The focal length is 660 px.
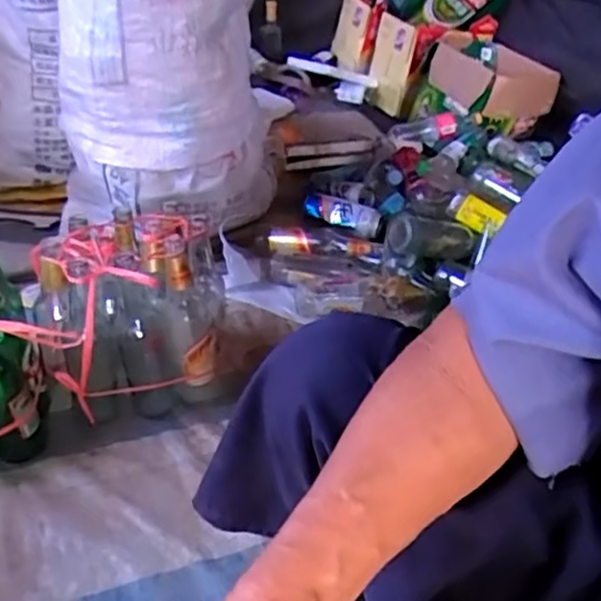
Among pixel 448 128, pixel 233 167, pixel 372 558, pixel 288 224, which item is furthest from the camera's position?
pixel 448 128

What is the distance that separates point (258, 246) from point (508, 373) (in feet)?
3.259

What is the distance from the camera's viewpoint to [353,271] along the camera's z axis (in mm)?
1257

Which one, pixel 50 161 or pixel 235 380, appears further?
pixel 50 161

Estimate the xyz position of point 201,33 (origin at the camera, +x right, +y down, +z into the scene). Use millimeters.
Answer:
(-150, -403, 977)

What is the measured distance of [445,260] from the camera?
124.2cm

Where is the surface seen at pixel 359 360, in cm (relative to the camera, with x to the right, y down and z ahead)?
(3.7, 3.7, 41.4)

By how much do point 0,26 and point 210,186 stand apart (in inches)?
19.31

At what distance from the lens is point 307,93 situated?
2022 mm

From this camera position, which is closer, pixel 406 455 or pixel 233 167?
pixel 406 455

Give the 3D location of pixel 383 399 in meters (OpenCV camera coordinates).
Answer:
(0.044, 0.053, 0.353)

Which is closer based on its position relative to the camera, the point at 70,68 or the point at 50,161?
the point at 70,68

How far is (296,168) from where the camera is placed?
1.561m

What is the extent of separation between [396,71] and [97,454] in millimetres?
1457

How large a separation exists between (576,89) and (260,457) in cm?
158.0

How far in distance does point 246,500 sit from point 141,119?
0.729 meters

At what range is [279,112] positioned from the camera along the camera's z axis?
5.968 feet

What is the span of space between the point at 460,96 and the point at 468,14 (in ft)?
0.792

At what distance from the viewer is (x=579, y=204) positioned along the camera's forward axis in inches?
11.80

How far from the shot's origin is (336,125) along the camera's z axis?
1.855 meters

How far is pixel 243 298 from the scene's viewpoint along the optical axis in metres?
1.198

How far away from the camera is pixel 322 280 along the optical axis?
3.974ft

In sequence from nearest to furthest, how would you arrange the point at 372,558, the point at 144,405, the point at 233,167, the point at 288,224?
the point at 372,558 < the point at 144,405 < the point at 233,167 < the point at 288,224
